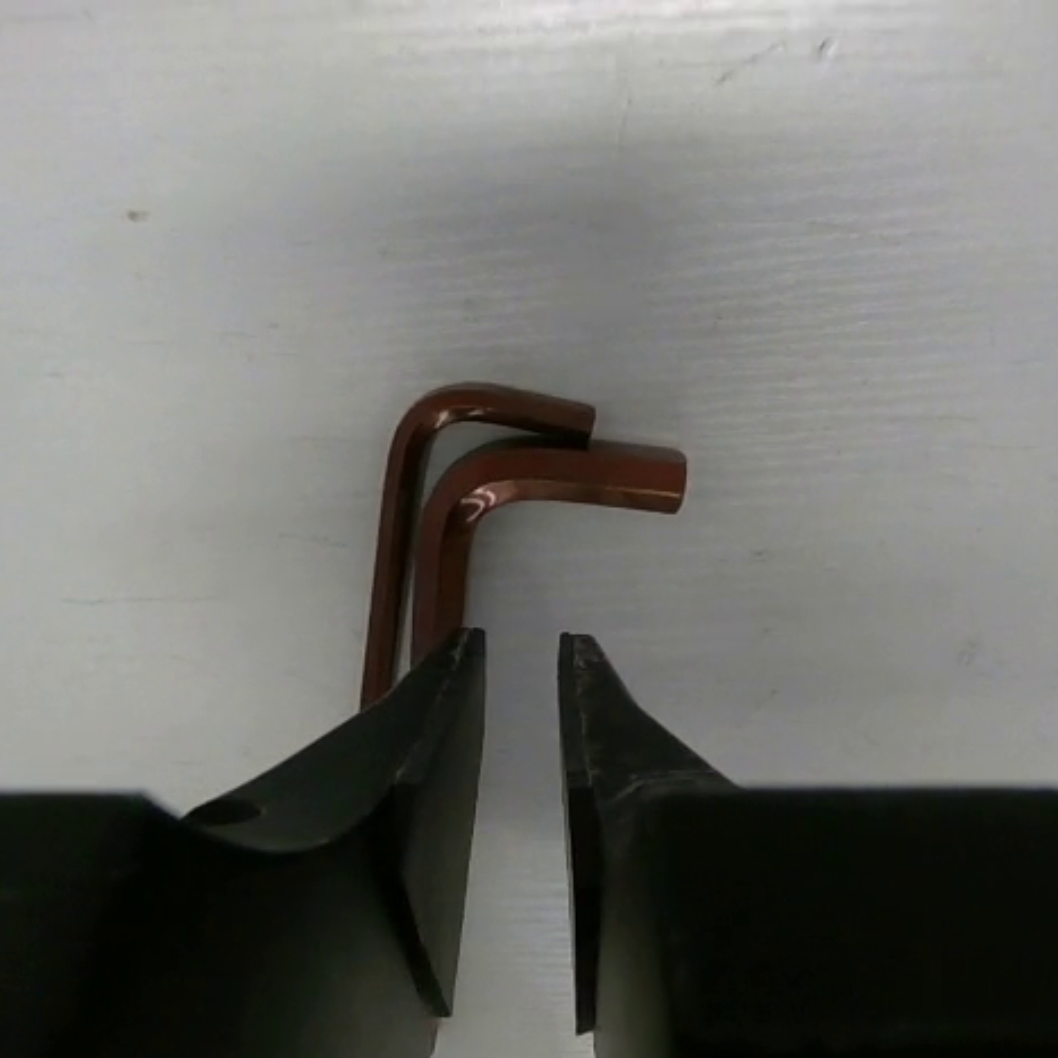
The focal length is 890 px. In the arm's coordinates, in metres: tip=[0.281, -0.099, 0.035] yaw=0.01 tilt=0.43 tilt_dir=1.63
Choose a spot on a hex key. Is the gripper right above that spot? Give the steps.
Hex key: at (470, 402)
Where the gripper would land: (528, 575)
Gap right in the picture: about -0.009 m
Gap up in the picture: about 0.036 m
Picture right, in the arm's axes = (cos(yaw), sin(yaw)) = (cos(0.01), sin(0.01)) = (1.000, 0.010)
Picture up, in the arm's axes = (-sin(yaw), cos(yaw)) = (-0.010, 1.000)
Move = gap right * picture right + gap up * picture up = -0.009 * (1.000, 0.010) + 0.036 * (-0.010, 1.000) = (-0.009, 0.036) m
Target = tip + move = (0.281, -0.099) + (-0.009, 0.036) = (0.272, -0.063) m
Length of the move = sqrt((-0.009)^2 + 0.036^2) = 0.037 m
Lined up (within 0.02 m)? 0.037 >= 0.02, so no
